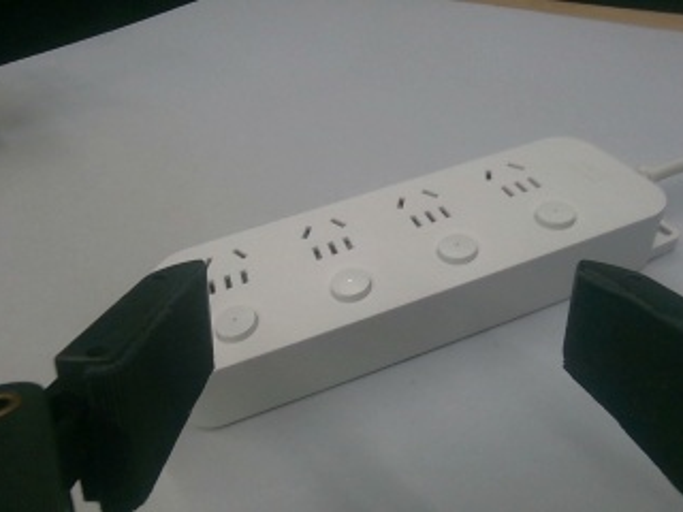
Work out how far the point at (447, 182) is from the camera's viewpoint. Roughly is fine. 0.20m
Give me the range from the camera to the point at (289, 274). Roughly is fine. 0.17m
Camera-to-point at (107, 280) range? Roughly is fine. 0.23m
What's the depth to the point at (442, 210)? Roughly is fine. 0.19m
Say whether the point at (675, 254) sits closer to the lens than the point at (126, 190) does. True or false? True
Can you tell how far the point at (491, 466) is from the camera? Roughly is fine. 0.14m
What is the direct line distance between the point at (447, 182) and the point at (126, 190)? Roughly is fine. 0.20m
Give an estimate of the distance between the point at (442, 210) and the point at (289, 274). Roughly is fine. 0.07m
